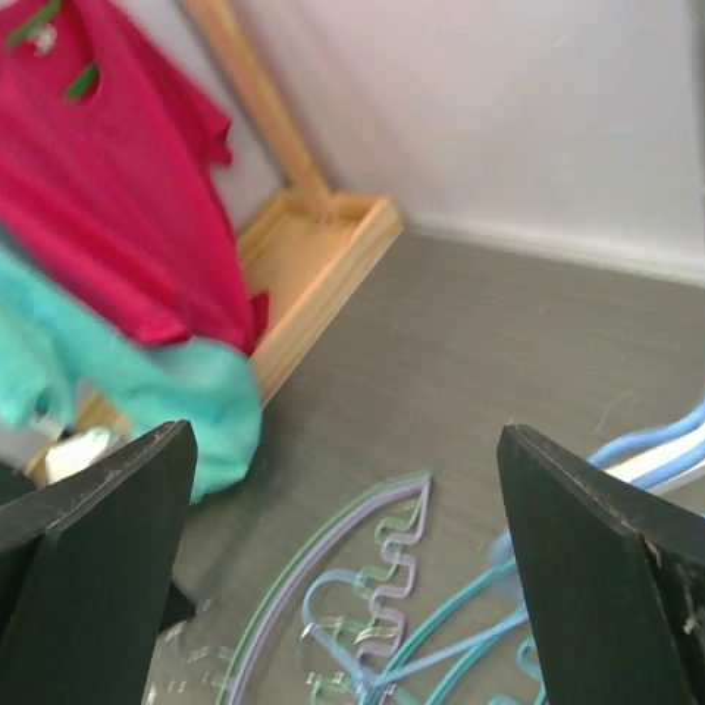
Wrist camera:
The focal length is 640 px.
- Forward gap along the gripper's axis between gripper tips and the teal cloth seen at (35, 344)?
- 225 mm
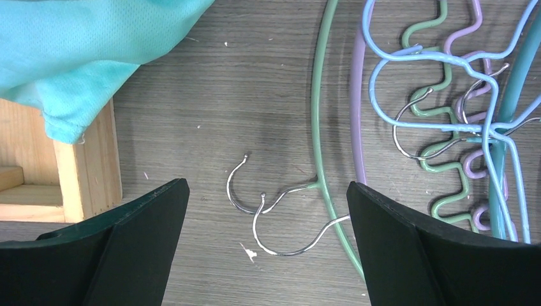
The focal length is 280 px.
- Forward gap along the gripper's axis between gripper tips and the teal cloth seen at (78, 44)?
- 54 mm
